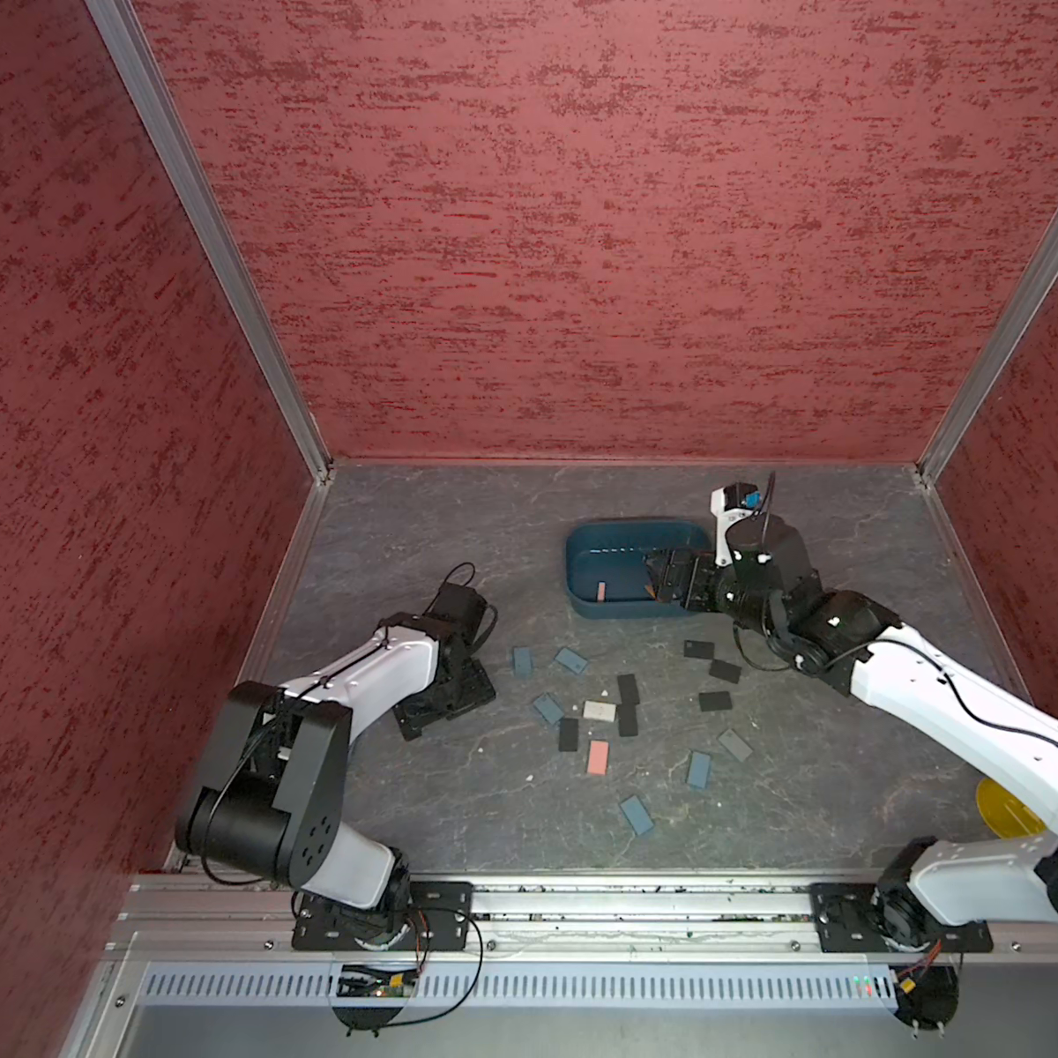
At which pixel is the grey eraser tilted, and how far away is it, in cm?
(728, 739), 89.1 cm
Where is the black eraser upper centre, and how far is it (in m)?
(627, 683), 0.948 m
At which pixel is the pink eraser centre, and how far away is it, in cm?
(599, 750), 88.1 cm
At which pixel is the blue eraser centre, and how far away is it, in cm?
(548, 710), 91.7 cm
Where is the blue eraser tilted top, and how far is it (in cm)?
(569, 659), 96.9 cm
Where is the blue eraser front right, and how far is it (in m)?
(700, 764), 0.866 m
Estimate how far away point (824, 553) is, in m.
1.11
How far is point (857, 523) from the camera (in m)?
1.15
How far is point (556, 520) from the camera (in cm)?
115.0
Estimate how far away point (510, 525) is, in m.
1.14
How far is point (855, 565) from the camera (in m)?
1.09
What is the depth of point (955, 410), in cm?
114.5
